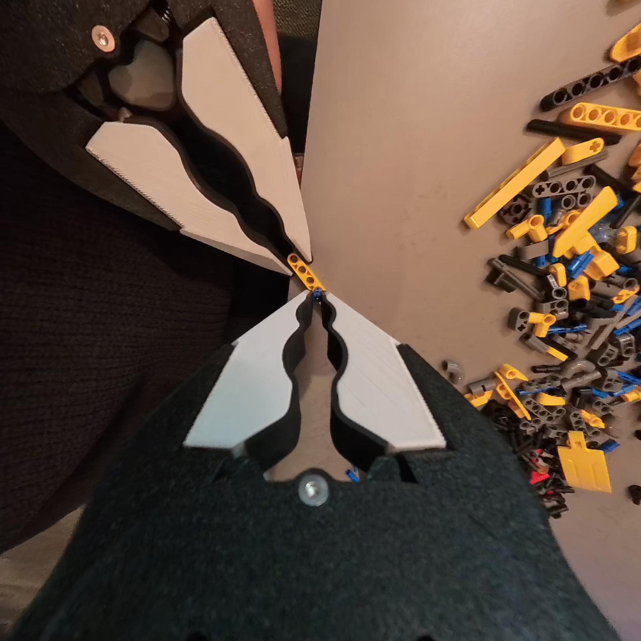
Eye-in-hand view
(1) Could you figure out which of the point at (547, 401) and the point at (332, 53) is farther away?
Solution: point at (547, 401)
(2) what is distance of the point at (451, 41) to the camera
(Unit: meters) Just the number.
Solution: 0.129
(3) What's the range from the camera to the point at (344, 402)? (Unit: meters) Just the number.
Solution: 0.075
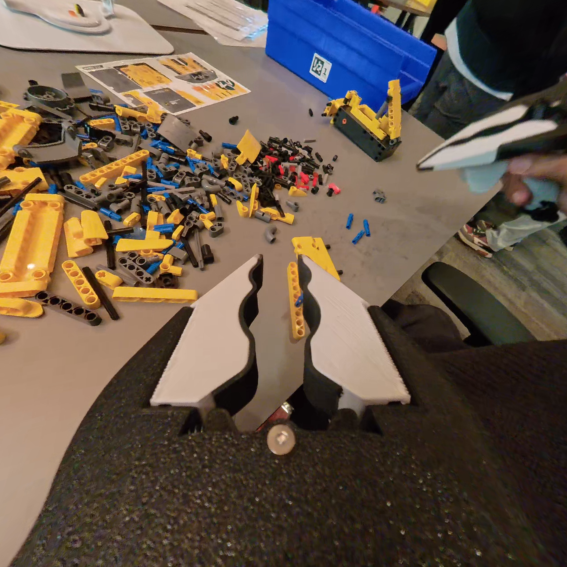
(4) Could you figure out which of the point at (494, 360) and the point at (28, 524) is farther away?
Solution: point at (494, 360)
(5) what is distance of the point at (185, 21) to the camera
(Unit: meters) Just the number.
Solution: 0.473
(6) What's the range from the camera to the point at (14, 505)? (Unit: meters) Just the number.
Solution: 0.113
